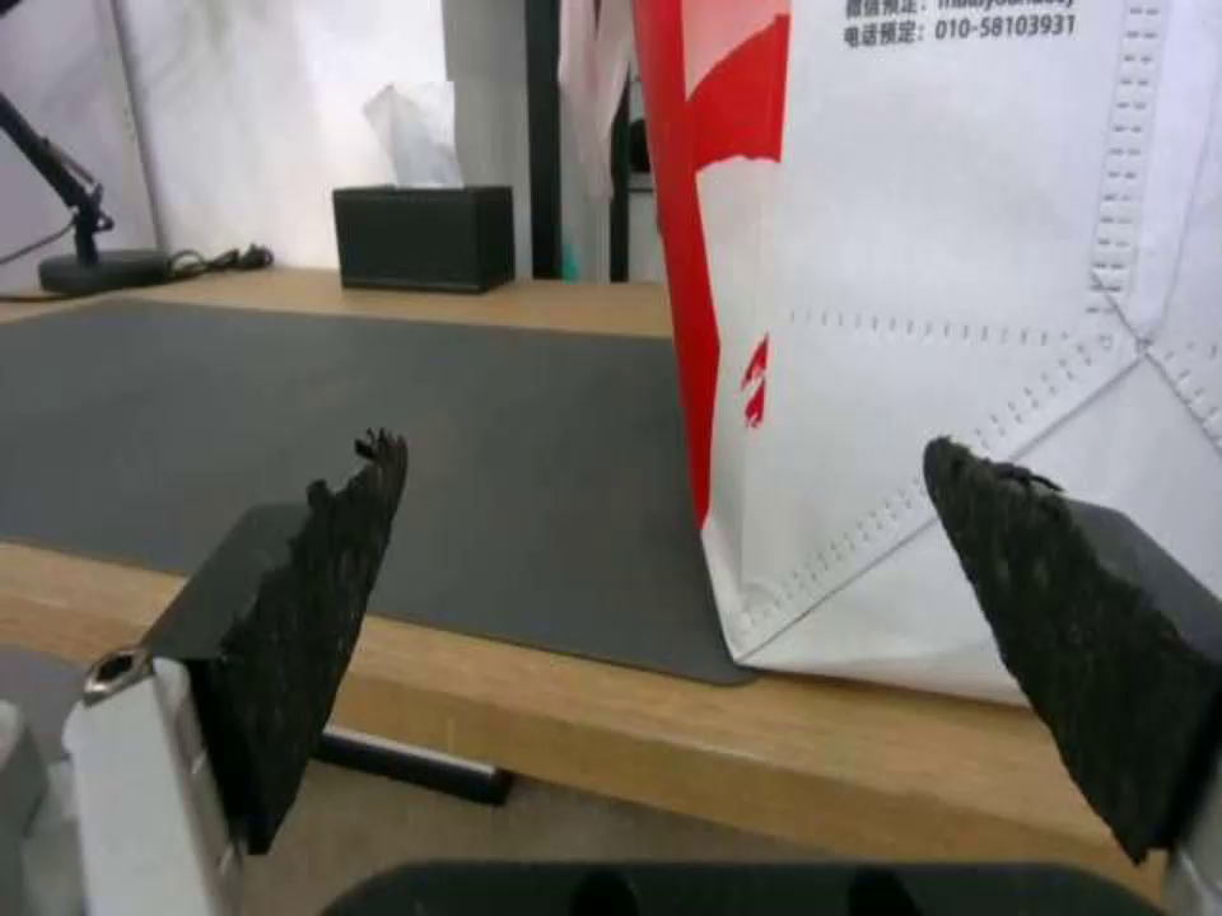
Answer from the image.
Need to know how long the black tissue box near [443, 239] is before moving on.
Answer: 22.9 cm
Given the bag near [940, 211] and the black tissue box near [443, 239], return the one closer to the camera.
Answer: the bag
